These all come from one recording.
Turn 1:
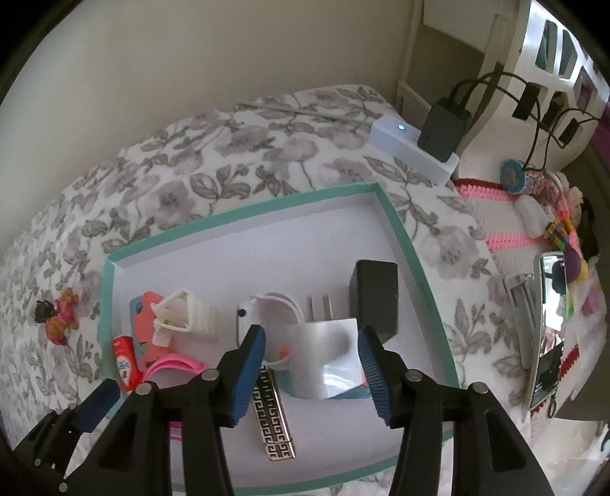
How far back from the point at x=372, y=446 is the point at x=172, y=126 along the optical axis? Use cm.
16.3 cm
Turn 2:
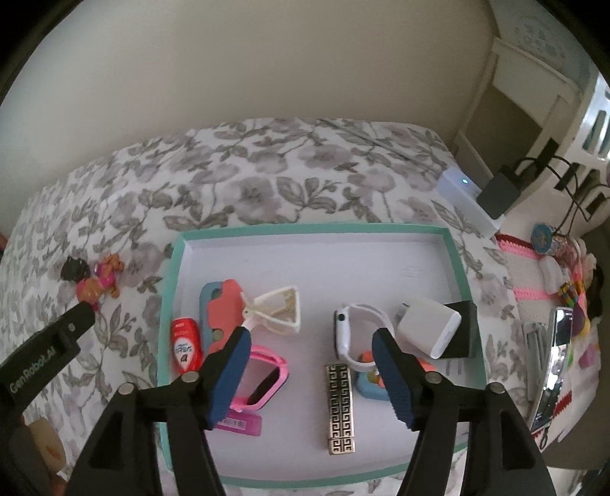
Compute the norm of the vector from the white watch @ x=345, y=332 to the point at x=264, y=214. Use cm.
16.5 cm
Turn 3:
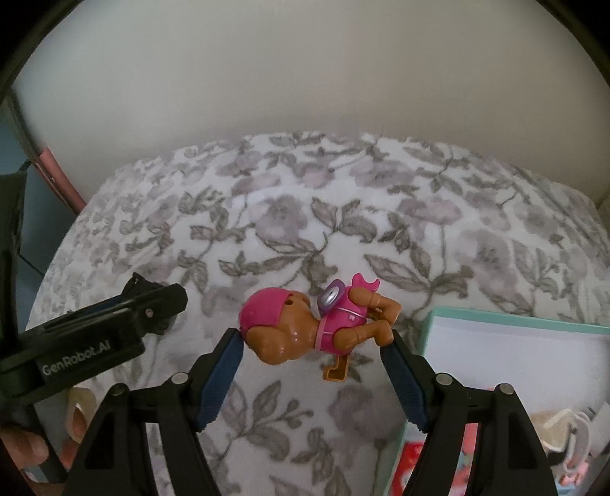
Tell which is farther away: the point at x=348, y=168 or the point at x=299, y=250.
the point at x=348, y=168
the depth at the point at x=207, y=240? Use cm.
24.6 cm
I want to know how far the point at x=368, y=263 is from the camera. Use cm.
19.6 cm
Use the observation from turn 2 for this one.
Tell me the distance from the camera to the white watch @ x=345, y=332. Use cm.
17.2 cm
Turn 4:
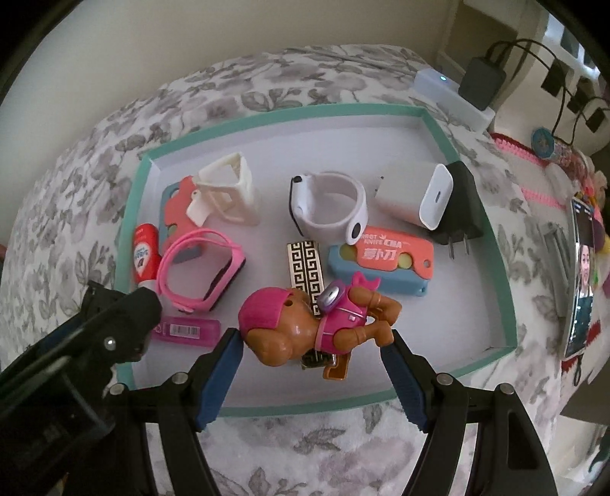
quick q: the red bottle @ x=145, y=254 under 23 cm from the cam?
yep
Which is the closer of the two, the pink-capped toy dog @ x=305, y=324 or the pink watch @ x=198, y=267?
the pink-capped toy dog
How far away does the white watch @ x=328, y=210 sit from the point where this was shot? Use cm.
17.8 cm
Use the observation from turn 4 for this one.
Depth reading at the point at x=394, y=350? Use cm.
9.2 cm
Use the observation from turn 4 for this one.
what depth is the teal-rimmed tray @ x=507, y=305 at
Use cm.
12.6 cm
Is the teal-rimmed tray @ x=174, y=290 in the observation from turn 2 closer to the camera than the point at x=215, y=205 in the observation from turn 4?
nope
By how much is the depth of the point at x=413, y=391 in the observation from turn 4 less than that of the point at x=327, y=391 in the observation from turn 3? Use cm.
8.2 cm
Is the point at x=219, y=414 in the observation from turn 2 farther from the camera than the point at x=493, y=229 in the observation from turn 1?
nope
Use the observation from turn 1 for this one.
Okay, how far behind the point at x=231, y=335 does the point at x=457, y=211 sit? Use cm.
4.8 cm
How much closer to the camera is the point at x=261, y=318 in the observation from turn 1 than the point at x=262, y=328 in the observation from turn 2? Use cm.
2.9 cm
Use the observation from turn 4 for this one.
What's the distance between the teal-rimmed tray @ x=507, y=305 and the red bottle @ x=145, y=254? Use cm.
28.3 cm
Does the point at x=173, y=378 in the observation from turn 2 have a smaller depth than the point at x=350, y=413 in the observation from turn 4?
nope
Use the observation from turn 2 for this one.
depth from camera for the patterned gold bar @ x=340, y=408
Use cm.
16.5 cm
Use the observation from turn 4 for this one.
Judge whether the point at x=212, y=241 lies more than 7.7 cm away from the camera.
yep
